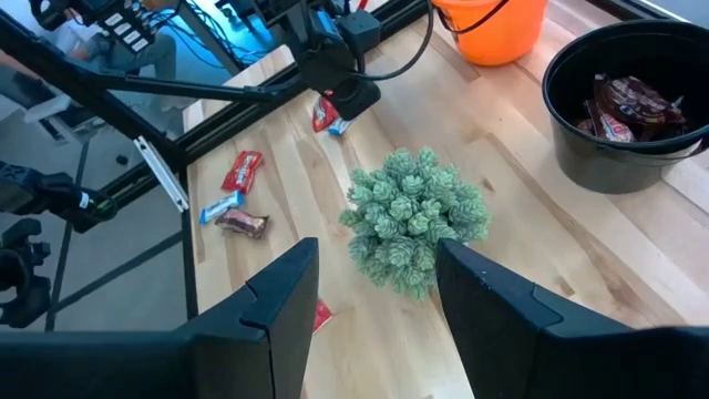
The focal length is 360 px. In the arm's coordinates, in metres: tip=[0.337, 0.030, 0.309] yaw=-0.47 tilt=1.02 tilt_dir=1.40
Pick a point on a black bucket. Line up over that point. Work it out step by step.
Black bucket: pixel (650, 50)
Spot straight below the gripper: (505, 378)
Gap right in the image ~ 0.206 m
Gap up in the image ~ 0.270 m
Image right, in the arm's axes = (cos(yaw), sin(yaw)) = (cos(-0.47), sin(-0.47)) = (0.892, -0.453)
Image up, in the arm's axes = (-sin(yaw), cos(yaw)) = (0.453, 0.892)
Move = gap right * image right + gap up * image up = 0.206 * (0.892, -0.453) + 0.270 * (0.453, 0.892) = (0.306, 0.148) m
Goal = tip + move = (0.337, 0.030) + (0.306, 0.148) = (0.643, 0.178) m
Distance to move = sqrt(0.306**2 + 0.148**2) = 0.340 m
Lined up before moving (within 0.02 m)? 0.340 >= 0.02, so no
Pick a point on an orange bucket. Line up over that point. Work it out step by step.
Orange bucket: pixel (493, 26)
Spot straight below the gripper: (505, 378)
Gap right in the image ~ 0.082 m (measured parallel to the ground, though from here the point appears left of the landing spot)
Gap up in the image ~ 0.380 m
Image right, in the arm's axes = (cos(yaw), sin(yaw)) = (cos(-0.47), sin(-0.47)) = (0.892, -0.453)
Image up, in the arm's axes = (-sin(yaw), cos(yaw)) = (0.453, 0.892)
Move = gap right * image right + gap up * image up = 0.082 * (0.892, -0.453) + 0.380 * (0.453, 0.892) = (0.245, 0.302) m
Goal = tip + move = (0.337, 0.030) + (0.245, 0.302) = (0.582, 0.332) m
Distance to move = sqrt(0.245**2 + 0.302**2) = 0.389 m
Lined up before moving (within 0.02 m)? 0.389 >= 0.02, so no
